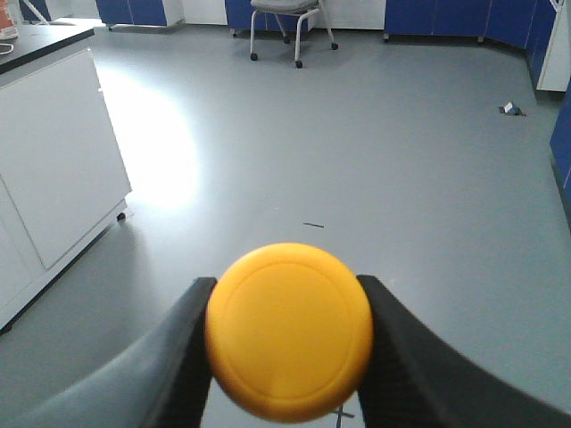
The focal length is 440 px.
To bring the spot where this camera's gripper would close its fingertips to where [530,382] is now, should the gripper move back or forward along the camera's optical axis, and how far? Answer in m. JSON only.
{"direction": "forward", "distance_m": 1.093}

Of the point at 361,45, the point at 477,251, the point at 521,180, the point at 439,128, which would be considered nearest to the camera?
the point at 477,251

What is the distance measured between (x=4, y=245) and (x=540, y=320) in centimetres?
168.7

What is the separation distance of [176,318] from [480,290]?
1.582 m

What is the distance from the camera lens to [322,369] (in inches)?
3.52

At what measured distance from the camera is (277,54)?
3.771 m

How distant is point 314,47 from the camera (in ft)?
12.735

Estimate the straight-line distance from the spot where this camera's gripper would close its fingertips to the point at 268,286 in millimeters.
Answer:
28

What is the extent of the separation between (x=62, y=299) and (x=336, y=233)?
1038 millimetres

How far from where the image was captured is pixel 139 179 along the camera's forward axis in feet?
7.212

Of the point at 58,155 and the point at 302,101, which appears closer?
the point at 58,155

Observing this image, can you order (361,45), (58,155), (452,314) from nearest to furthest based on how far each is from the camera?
1. (452,314)
2. (58,155)
3. (361,45)

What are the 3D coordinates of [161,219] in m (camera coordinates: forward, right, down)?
(1.910, -0.535, 0.088)

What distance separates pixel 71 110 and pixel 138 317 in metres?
0.755

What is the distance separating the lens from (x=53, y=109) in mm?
1472

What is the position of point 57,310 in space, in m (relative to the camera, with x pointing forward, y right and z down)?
(1.521, -0.780, 0.382)

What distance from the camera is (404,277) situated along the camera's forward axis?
61.25 inches

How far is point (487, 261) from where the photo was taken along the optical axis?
5.256ft

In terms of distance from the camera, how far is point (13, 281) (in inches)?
57.09

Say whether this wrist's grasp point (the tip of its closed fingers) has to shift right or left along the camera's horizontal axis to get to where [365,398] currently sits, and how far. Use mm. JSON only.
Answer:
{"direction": "right", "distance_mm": 19}

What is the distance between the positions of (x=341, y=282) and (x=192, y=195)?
2005 millimetres

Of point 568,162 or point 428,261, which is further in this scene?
point 568,162

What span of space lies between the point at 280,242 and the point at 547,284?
0.943 metres

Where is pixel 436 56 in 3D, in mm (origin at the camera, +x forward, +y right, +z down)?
(3500, 1194, -1132)

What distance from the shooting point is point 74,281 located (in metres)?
1.635

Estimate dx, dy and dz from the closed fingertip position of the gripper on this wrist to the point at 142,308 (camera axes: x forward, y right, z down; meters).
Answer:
(1.379, -0.485, 0.341)

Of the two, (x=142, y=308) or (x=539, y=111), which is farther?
(x=539, y=111)
